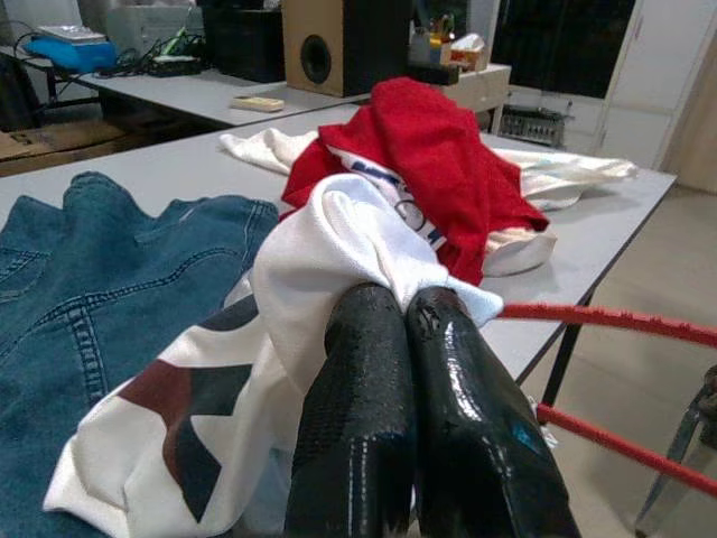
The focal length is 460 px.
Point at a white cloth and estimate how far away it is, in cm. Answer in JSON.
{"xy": [347, 240], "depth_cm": 9.5}
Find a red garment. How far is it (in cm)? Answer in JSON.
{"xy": [411, 129], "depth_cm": 49.1}
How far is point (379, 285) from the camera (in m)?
0.088
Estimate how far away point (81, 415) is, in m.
0.251
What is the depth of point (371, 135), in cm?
51.2
